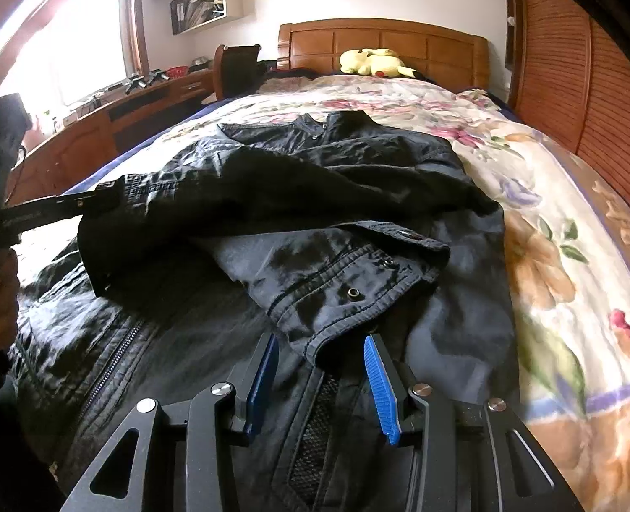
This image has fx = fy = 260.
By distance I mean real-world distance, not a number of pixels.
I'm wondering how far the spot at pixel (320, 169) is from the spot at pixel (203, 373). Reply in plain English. approx 17.6 cm
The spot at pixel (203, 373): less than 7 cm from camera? No.
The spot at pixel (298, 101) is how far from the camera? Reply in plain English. The depth is 87.6 cm.
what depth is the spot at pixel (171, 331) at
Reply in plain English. Depth: 14.1 cm.
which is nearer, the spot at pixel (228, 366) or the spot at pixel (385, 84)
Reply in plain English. Closer: the spot at pixel (228, 366)
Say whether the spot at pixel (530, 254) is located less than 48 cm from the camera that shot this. Yes.
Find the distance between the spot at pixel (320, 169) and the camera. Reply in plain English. It's roughly 21.0 cm from the lens.
